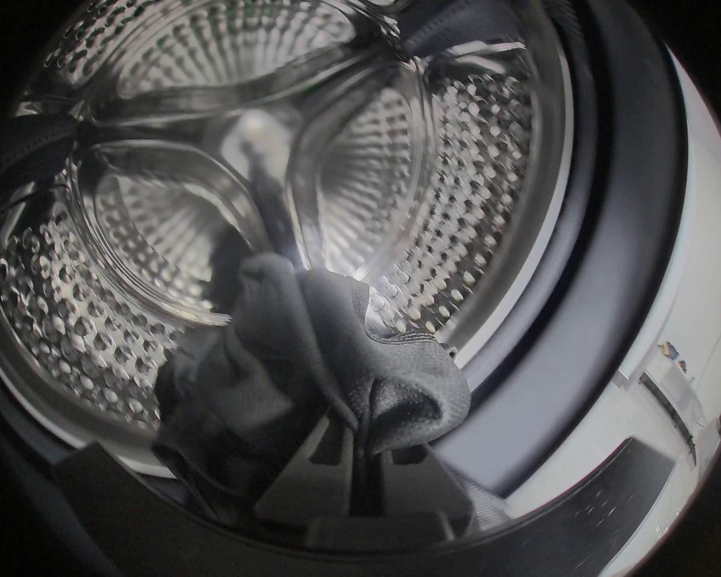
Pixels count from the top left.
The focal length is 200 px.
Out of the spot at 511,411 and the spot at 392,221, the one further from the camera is the spot at 392,221.
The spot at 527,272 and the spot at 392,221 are 25.0 cm apart.
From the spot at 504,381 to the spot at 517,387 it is 0.9 cm.
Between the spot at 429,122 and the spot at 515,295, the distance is 27.3 cm.
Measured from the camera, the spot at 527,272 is 9.7 cm away.
